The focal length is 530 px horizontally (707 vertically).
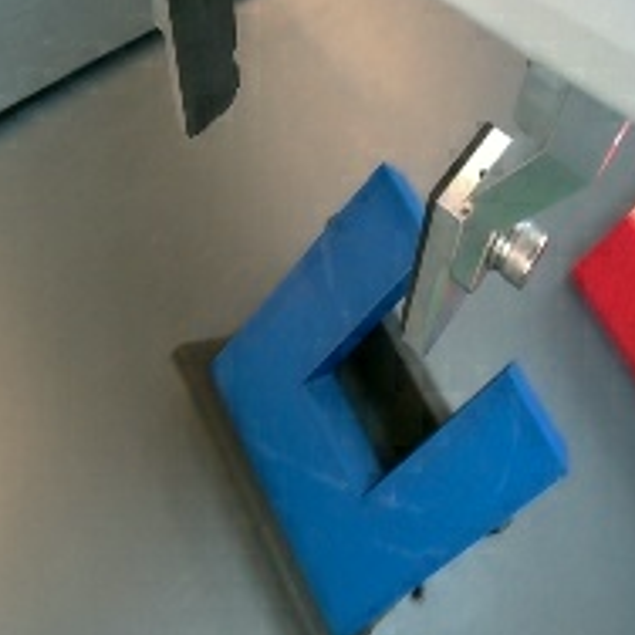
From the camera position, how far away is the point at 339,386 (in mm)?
233

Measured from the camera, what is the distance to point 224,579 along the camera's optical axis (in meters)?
0.235

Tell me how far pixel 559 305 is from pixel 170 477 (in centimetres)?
21.8

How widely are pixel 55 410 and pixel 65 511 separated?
0.036m

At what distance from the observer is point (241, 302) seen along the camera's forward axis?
0.272 meters

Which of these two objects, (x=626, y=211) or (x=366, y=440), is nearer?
(x=366, y=440)

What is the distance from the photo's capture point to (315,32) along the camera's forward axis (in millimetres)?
326

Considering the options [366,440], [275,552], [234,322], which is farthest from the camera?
[234,322]

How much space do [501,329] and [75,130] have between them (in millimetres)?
248

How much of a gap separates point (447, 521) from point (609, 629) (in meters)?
0.126

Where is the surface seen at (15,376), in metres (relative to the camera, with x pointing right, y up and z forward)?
(-0.146, -0.022, 0.244)

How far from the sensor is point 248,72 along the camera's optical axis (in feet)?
1.021

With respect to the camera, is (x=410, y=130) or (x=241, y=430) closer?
(x=241, y=430)

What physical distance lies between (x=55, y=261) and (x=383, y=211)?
17.3 cm

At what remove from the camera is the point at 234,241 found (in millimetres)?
281

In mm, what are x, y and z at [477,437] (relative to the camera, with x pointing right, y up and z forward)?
(54, -31, 184)

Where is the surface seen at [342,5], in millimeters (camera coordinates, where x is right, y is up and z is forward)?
(16, 150, 335)

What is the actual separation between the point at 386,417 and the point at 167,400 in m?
0.105

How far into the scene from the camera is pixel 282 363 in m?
0.214

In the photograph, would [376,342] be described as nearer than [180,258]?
Yes

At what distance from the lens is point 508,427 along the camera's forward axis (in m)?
0.180

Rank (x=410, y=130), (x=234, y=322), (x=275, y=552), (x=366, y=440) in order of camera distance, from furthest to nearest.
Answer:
1. (x=410, y=130)
2. (x=234, y=322)
3. (x=366, y=440)
4. (x=275, y=552)

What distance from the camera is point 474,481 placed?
0.185 m
